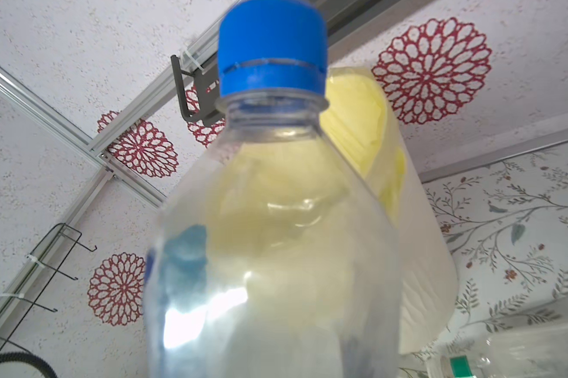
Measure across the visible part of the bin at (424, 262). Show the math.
Physical size ≈ 34.9 cm
Edges: (344, 67), (437, 337)
Size in the image = √((437 - 344)² + (337 - 67)²) = 286 px
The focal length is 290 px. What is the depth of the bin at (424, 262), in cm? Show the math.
Distance = focal length × physical size / size in the image = 290 × 34.9 / 286 = 35.4 cm
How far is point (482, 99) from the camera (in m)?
0.471
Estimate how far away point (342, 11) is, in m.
0.338
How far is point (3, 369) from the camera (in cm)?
55.3
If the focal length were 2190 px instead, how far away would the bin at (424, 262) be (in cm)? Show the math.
Distance = focal length × physical size / size in the image = 2190 × 34.9 / 286 = 267.2 cm
